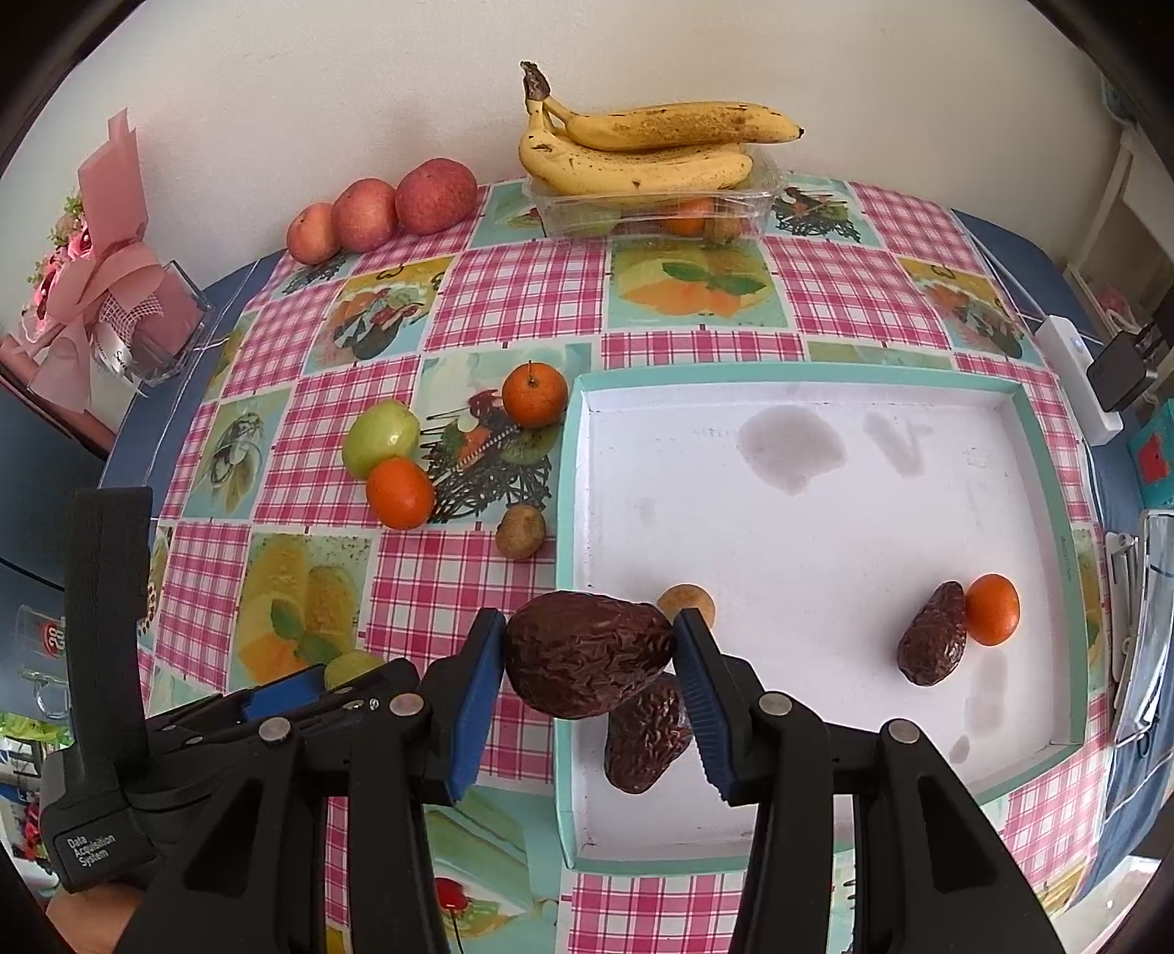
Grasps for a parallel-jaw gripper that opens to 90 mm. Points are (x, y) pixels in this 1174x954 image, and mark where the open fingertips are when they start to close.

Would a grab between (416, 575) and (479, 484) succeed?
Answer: No

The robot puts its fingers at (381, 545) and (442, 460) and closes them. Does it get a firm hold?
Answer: Yes

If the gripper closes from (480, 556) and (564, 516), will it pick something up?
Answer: No

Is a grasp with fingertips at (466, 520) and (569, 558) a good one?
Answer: No

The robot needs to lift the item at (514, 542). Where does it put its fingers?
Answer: [[519, 493], [528, 582]]

